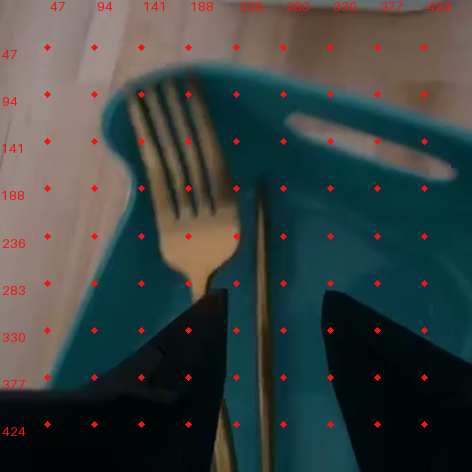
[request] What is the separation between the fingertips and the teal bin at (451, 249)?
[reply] 85mm
